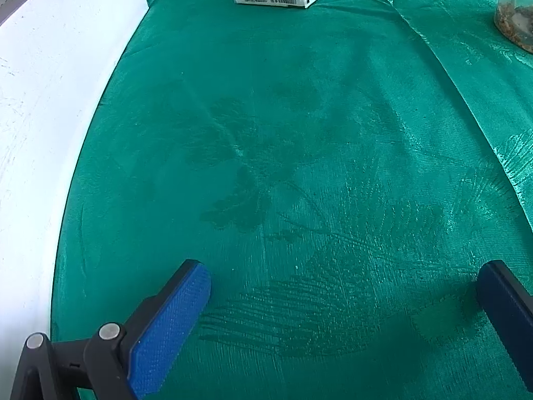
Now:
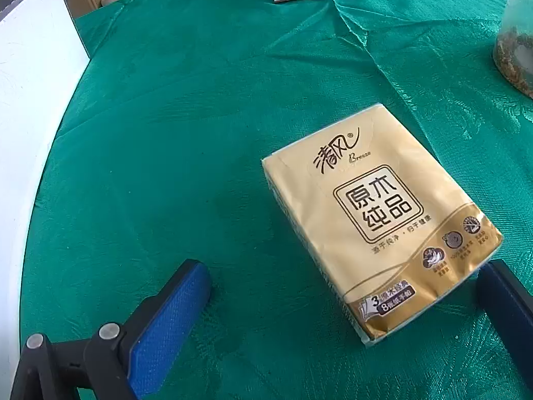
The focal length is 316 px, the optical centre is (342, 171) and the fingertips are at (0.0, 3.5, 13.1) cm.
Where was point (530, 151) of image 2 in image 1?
[518, 78]
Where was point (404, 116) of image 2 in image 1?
[420, 46]
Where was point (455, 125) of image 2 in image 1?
[459, 55]
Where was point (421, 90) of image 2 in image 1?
[434, 33]
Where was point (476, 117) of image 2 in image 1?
[476, 53]
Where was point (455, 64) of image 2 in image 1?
[462, 21]
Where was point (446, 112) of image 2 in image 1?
[453, 47]
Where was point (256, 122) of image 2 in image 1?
[307, 44]
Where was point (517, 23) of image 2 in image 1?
out of view
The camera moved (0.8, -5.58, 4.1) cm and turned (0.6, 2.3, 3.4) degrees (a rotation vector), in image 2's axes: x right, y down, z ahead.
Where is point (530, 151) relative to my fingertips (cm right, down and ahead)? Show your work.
In image 1: (518, 78)
Lens distortion: too large to triangulate
Depth ≈ 14.4 cm
Right of the camera ≈ 9.8 cm
Down from the camera ≈ -1.0 cm
From the fingertips = (right, down, depth) - fingertips = (9.8, -1.0, 14.4) - (0.0, 3.5, 13.1) = (9.8, -4.5, 1.3) cm
Is that point where the fingertips would close? no
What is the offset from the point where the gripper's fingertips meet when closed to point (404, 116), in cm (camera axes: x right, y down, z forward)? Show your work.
In image 1: (420, 46)
Lens distortion: too large to triangulate
Depth ≈ 15.6 cm
Right of the camera = (x - centre x) × depth / focal length = (404 - 342) × 15.6 / 316 = 3.1 cm
Down from the camera = (y - centre y) × depth / focal length = (116 - 171) × 15.6 / 316 = -2.7 cm
From the fingertips = (right, down, depth) - fingertips = (3.1, -2.7, 15.6) - (0.0, 3.5, 13.1) = (3.1, -6.2, 2.5) cm
Is that point where the fingertips would close? no
